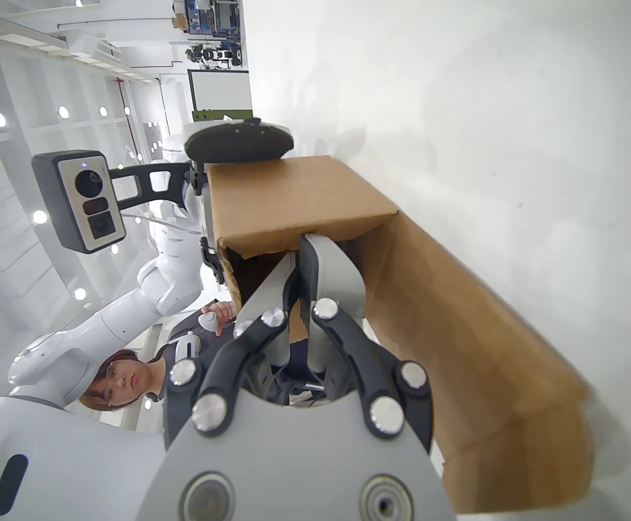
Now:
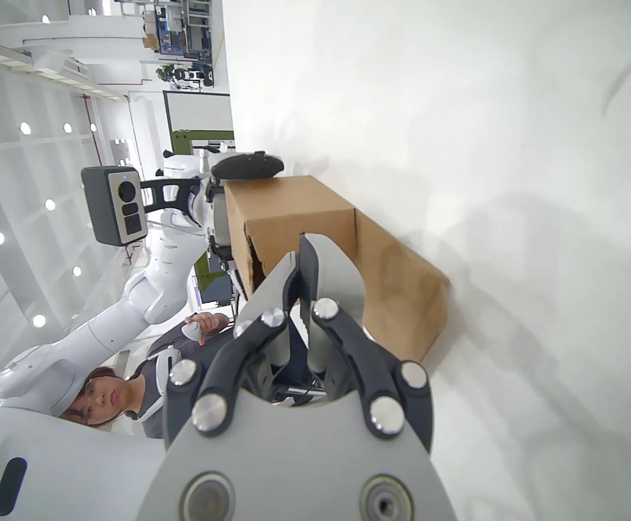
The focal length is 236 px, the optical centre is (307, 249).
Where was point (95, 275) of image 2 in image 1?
[131, 253]
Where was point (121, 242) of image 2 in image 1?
[86, 247]
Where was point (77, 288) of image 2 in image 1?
[115, 265]
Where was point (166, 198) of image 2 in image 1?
[156, 188]
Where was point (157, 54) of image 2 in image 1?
[186, 34]
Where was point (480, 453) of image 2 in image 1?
out of view
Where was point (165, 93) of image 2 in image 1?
[190, 71]
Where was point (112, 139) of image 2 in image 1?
[145, 123]
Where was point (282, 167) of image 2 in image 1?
[291, 144]
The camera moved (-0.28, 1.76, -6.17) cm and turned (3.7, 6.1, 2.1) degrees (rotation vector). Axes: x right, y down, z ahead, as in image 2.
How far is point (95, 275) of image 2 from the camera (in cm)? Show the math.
Same point in image 1: (131, 253)
Lens distortion: too large to triangulate
Depth by eye ~ 536.9 cm
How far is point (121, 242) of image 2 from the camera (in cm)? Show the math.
Same point in image 1: (86, 247)
Lens distortion: too large to triangulate
Depth by eye ~ 18.9 cm
